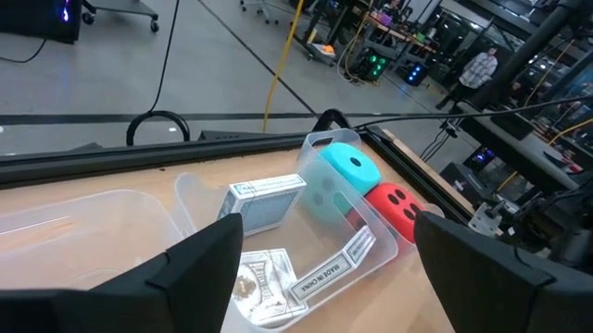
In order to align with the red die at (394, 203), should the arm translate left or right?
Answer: That's right.
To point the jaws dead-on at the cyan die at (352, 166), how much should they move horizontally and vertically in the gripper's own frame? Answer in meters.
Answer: Shift 0.056 meters right and 0.070 meters down.
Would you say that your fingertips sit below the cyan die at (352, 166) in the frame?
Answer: Yes.
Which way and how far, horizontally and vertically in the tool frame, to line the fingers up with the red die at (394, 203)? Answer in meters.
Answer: Go 0.102 meters right and 0.104 meters down.
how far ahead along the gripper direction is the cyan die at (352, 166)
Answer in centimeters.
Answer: Estimated 26.0 centimeters.
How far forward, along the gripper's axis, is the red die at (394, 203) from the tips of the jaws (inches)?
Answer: Looks like 8.9 inches.
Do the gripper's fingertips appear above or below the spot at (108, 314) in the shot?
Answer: The gripper's fingertips appear above the spot at (108, 314) in the shot.
